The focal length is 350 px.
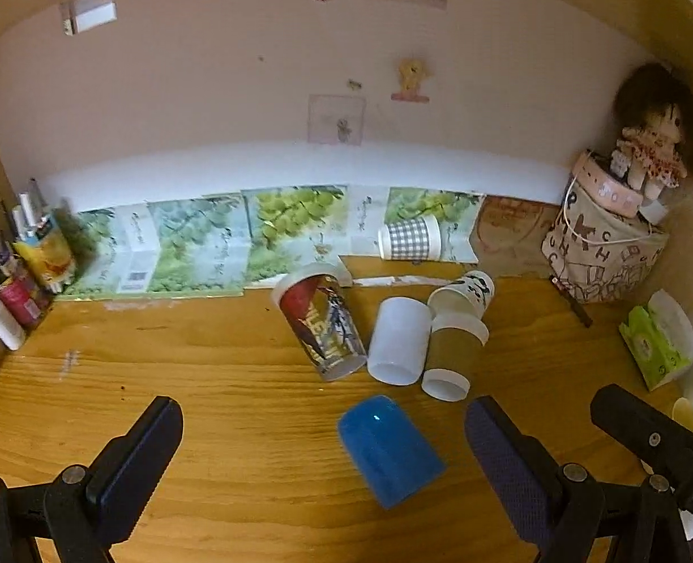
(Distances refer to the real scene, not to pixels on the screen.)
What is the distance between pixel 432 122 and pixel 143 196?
0.42 m

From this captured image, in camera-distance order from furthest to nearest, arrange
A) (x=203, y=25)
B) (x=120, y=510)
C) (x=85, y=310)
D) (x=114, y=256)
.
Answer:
1. (x=114, y=256)
2. (x=85, y=310)
3. (x=203, y=25)
4. (x=120, y=510)

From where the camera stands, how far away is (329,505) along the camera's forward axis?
0.925ft

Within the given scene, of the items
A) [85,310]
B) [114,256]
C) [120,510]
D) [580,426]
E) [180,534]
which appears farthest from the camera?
[114,256]

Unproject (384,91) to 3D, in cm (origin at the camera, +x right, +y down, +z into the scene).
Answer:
(5.0, -23.4, 38.3)

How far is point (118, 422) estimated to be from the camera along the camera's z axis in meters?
0.31

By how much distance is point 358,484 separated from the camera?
0.983 feet

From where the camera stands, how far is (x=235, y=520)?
26.1cm

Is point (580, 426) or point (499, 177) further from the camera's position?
point (499, 177)

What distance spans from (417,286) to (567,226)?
0.923ft

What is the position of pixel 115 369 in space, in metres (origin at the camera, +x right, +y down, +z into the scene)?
(-0.290, 0.108, 0.358)

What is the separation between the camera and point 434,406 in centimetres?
36.5

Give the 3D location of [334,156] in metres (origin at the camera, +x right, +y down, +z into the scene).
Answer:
(-0.014, -0.167, 0.444)

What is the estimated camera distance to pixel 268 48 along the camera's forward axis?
329mm

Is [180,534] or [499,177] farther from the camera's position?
[499,177]

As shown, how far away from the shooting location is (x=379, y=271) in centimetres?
50.9

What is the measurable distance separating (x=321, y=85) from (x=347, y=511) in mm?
463

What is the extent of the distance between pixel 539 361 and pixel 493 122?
0.33 m

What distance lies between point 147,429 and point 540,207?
620mm

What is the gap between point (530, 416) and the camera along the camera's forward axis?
0.36 meters

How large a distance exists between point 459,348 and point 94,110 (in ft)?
1.78

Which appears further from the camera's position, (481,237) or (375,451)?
(481,237)

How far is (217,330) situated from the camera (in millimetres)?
415
